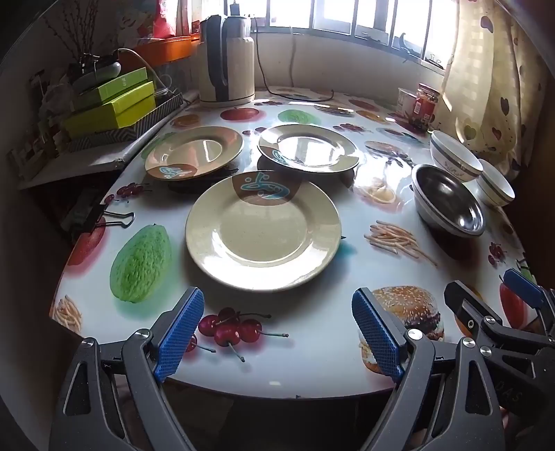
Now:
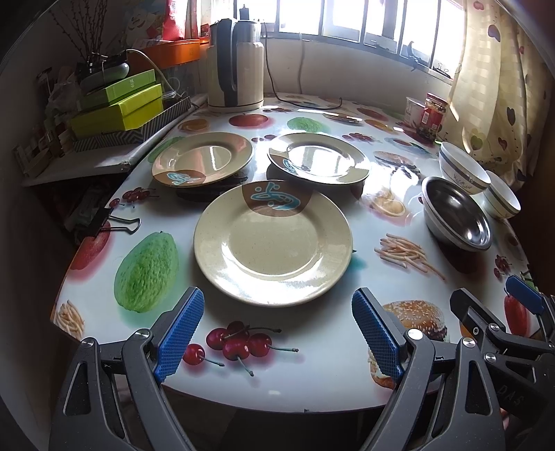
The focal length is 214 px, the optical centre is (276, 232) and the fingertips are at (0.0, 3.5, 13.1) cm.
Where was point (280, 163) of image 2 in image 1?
[270, 154]
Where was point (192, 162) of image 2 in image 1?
[184, 156]
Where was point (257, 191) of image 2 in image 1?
[247, 181]
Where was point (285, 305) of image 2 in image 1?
[274, 291]
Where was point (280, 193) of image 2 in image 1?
[269, 182]
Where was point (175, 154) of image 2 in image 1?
[167, 149]
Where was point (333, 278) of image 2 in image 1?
[322, 263]
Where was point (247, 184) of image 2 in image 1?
[237, 175]
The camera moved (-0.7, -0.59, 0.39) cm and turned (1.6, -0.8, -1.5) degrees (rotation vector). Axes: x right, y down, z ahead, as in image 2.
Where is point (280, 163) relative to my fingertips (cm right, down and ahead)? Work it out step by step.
Same point in image 1: (270, 154)
Lens distortion: small
Corrected for the turn = (270, 154) rotated by (-1.6, 0.8, 1.5) degrees = (275, 161)
Disparity in x = 275 - 280 = -5 px, too small to triangulate
Estimated depth ≈ 25.5 cm
Right of the camera ≈ 0.6 cm
Down from the camera ≈ -8.5 cm
Offset = (right, down, depth) - fingertips = (0.6, -8.5, 25.5) - (0.0, 3.5, 13.1) = (0.6, -12.0, 12.4) cm
Is that point where the fingertips would close? no
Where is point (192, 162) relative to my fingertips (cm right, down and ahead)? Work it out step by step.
Same point in image 1: (184, 156)
Lens distortion: too large to triangulate
Estimated depth ≈ 27.6 cm
Right of the camera ≈ -11.9 cm
Down from the camera ≈ -10.0 cm
Offset = (right, down, depth) - fingertips = (-11.9, -10.0, 27.6) - (0.0, 3.5, 13.1) = (-11.9, -13.5, 14.5) cm
Is that point where the fingertips would close? no
